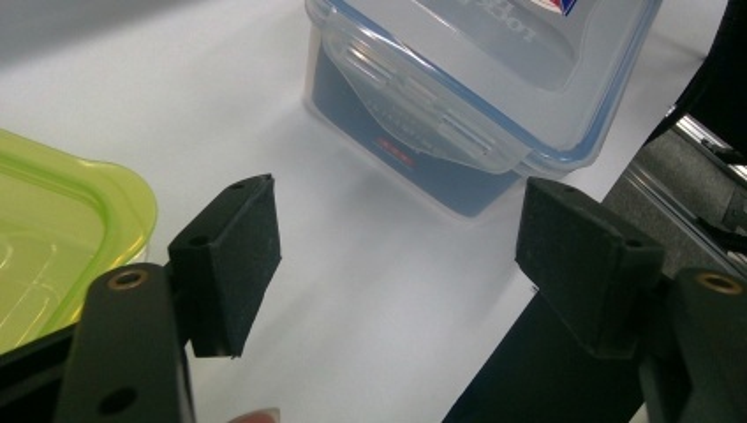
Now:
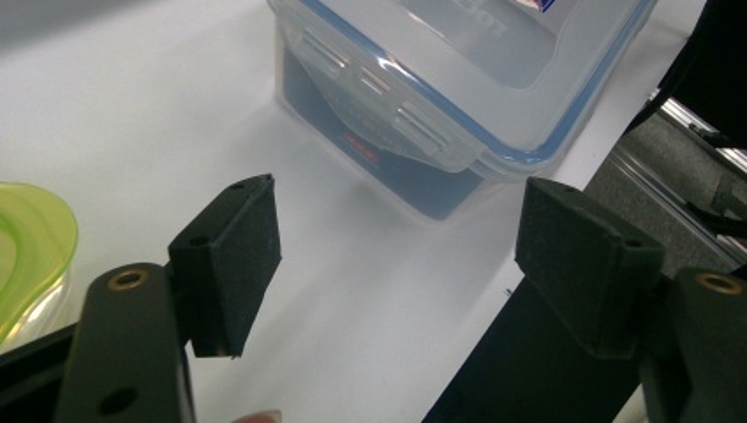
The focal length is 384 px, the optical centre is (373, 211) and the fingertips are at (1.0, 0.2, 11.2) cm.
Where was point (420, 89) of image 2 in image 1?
[464, 96]
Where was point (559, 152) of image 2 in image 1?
[593, 152]
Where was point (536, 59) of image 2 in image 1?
[563, 63]
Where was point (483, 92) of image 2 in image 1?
[522, 97]
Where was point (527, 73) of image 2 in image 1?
[558, 76]
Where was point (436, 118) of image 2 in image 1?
[480, 122]
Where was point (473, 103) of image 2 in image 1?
[513, 107]
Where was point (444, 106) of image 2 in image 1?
[488, 111]
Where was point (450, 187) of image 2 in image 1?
[483, 184]
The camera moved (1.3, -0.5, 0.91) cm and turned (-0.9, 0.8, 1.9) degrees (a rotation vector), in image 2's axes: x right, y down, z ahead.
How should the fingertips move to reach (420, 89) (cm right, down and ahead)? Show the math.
Match in image 1: (464, 96)
Lens distortion: small
With the camera's turn undone = (464, 96) rotated by (0.9, -0.8, -1.9) degrees = (455, 87)
Shift in x = 455 - 420 = 35 px
Pixels from centre = 455 - 373 = 82 px
Depth = (focal length * move right - pixels from centre * move ahead) / shift = (384 * 1.3 - 82 * 0.91) / 35 = (499.2 - 74.62) / 35 = 424.58 / 35 = 12.1 cm
Right of the camera = (x - centre x) * depth / focal length = (420 - 373) * 12.1 / 384 = 1.5 cm
Down from the camera = (y - centre y) * depth / focal length = (89 - 211) * 12.1 / 384 = -3.8 cm
From the fingertips = (right, down, depth) - fingertips = (1.5, -3.8, 12.1) - (1.0, 0.2, 11.2) = (0.5, -4.0, 0.9) cm
Between the fingers? no
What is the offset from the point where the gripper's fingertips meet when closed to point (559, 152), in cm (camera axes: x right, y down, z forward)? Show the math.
Match in image 1: (593, 152)
Lens distortion: small
With the camera's turn undone = (593, 152) rotated by (0.9, -0.8, -1.9) degrees = (584, 139)
Shift in x = 584 - 559 = 25 px
Pixels from centre = 584 - 373 = 211 px
Depth = (focal length * move right - pixels from centre * move ahead) / shift = (384 * 1.3 - 211 * 0.91) / 25 = (499.2 - 192.01) / 25 = 307.19 / 25 = 12.3 cm
Right of the camera = (x - centre x) * depth / focal length = (559 - 373) * 12.3 / 384 = 6.0 cm
Down from the camera = (y - centre y) * depth / focal length = (152 - 211) * 12.3 / 384 = -1.9 cm
From the fingertips = (right, down, depth) - fingertips = (6.0, -1.9, 12.3) - (1.0, 0.2, 11.2) = (5.0, -2.1, 1.1) cm
Between the fingers? no
